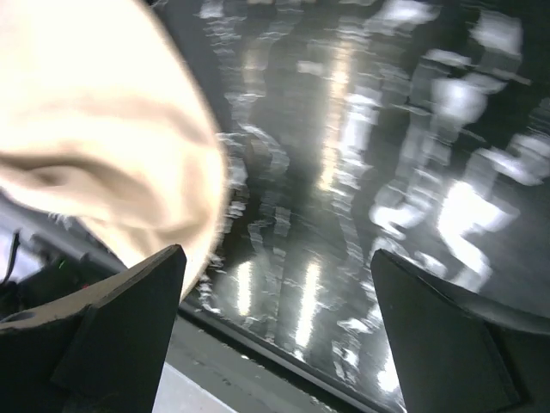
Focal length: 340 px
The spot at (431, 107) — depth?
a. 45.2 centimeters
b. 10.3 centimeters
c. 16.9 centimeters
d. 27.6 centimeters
c
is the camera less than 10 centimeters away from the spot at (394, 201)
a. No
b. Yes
a
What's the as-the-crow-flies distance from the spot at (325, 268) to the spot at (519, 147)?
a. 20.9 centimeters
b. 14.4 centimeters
b
